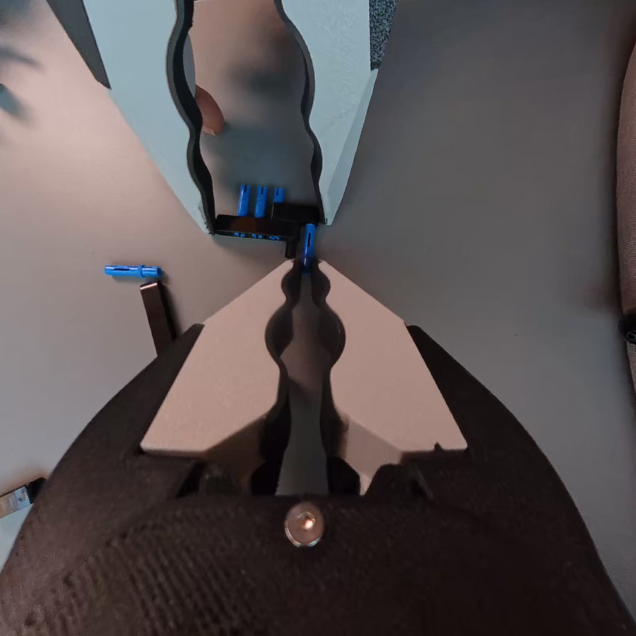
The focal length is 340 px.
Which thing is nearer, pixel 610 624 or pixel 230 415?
pixel 610 624

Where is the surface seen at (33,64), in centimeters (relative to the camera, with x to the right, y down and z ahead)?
(-14.5, -13.0, 15.6)

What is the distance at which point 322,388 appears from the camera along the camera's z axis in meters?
0.152

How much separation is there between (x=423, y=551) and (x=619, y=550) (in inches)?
6.37

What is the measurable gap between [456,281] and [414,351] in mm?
84

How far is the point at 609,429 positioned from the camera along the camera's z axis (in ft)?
0.510

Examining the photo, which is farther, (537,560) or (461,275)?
(461,275)

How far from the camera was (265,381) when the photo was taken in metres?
0.079

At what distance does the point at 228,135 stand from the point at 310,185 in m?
0.048

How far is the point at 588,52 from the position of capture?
0.555 feet

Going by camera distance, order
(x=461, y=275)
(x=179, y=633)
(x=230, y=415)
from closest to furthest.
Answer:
(x=179, y=633)
(x=230, y=415)
(x=461, y=275)

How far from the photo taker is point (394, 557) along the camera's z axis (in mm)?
50

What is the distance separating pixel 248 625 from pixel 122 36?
13.5 cm

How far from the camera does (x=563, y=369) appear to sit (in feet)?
0.514

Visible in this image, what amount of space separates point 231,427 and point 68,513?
0.093 feet

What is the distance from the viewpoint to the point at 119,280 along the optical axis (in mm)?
151

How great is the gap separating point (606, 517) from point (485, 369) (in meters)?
0.076

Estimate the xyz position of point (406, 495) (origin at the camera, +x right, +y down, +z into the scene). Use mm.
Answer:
(15, 30, 61)

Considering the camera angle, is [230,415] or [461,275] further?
[461,275]

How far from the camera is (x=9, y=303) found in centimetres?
14.8

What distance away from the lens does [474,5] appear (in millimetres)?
169

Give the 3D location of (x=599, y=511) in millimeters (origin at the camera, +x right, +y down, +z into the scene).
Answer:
(118, 80, 152)

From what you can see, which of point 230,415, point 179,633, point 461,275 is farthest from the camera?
point 461,275
